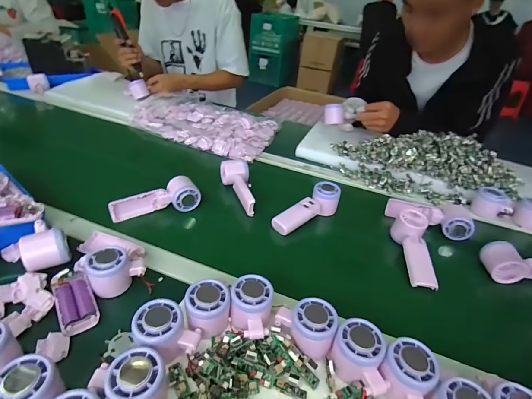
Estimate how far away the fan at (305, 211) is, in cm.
64.8
